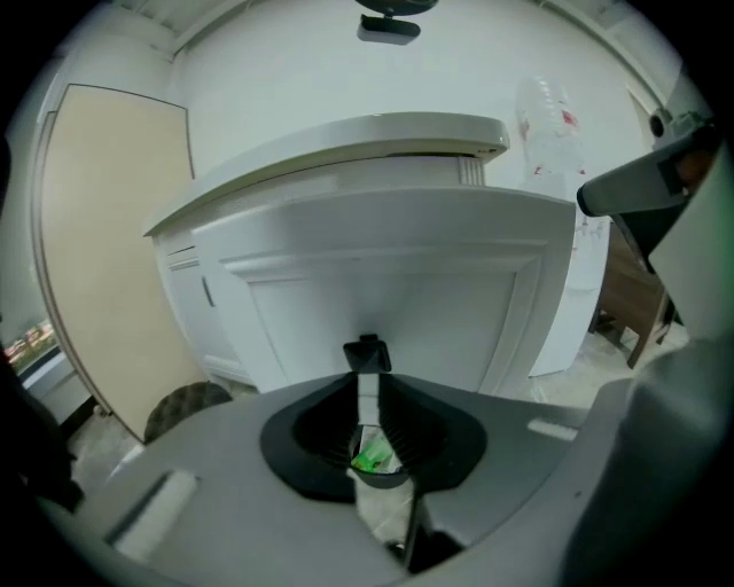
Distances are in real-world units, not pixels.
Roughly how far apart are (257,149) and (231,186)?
9.6 cm

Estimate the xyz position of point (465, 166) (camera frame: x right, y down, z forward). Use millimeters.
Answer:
(164, -213, 231)

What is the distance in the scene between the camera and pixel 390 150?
0.222m

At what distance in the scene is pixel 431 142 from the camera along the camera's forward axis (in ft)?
0.640

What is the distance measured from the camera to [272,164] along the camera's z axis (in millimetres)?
217

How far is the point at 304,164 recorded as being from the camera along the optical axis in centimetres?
23.8

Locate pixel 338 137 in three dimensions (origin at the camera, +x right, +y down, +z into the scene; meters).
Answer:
(-0.041, -0.222, 0.195)

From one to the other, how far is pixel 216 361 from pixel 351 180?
0.722m

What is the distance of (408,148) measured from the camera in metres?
0.216

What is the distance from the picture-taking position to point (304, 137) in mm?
198

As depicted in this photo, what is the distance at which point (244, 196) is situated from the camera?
278mm

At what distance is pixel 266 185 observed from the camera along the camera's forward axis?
0.268 metres

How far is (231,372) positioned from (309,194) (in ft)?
2.101

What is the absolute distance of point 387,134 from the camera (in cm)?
18.8

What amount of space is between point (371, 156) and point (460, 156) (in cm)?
15.1

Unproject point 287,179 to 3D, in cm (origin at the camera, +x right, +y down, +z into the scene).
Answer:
(-14.4, -20.5, 26.3)

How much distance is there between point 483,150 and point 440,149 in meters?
0.070

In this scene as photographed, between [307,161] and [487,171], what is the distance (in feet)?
1.080
